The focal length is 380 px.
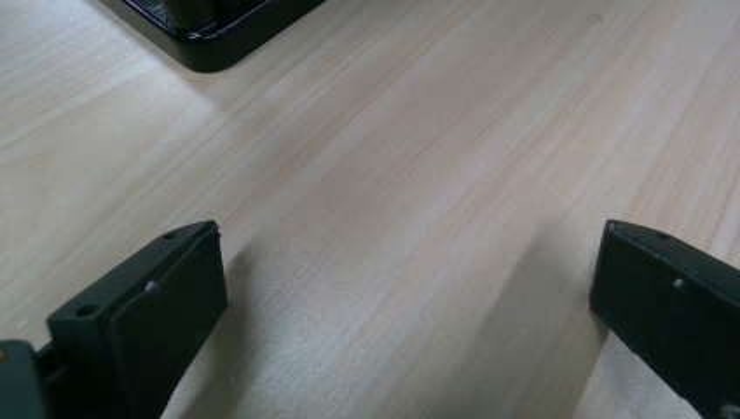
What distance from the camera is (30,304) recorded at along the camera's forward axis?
0.10 meters

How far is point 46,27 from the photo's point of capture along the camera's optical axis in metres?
0.14

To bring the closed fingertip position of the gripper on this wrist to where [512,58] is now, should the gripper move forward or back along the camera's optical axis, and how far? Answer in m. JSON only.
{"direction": "forward", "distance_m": 0.024}

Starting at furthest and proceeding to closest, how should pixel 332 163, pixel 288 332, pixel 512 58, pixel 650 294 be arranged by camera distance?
pixel 512 58 → pixel 332 163 → pixel 288 332 → pixel 650 294

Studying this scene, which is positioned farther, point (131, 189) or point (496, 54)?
point (496, 54)

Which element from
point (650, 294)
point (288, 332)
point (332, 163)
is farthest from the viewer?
point (332, 163)

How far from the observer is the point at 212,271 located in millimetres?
79

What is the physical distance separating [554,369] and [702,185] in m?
0.08

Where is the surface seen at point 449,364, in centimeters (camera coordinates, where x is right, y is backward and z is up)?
(2.0, -9.4, -3.8)

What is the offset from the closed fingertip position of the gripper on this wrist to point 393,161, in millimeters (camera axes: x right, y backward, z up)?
(-2, -5, 23)

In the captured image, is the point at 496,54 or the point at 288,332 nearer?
the point at 288,332

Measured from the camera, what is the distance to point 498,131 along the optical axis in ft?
0.41

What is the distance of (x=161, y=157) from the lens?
0.12 metres

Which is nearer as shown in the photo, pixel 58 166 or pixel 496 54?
pixel 58 166

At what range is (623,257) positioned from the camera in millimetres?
77

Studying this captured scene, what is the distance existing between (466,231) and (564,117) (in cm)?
5.6

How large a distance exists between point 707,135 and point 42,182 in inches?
8.28

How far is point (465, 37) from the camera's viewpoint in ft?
0.47

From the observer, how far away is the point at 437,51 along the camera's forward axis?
5.47 inches

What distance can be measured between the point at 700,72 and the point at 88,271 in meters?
0.21

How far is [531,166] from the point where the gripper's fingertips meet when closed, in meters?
0.05

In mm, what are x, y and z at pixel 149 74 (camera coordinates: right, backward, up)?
(-78, -132, 48)

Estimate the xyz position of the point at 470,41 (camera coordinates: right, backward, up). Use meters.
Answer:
(0.037, -0.142, 0.063)

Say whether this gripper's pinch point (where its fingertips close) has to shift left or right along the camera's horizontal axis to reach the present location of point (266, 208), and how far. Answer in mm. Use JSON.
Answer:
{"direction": "left", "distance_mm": 40}

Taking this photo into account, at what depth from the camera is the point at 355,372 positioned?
9.3 centimetres

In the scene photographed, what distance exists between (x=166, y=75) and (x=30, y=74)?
0.05 metres

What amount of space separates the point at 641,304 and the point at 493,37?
0.11 m
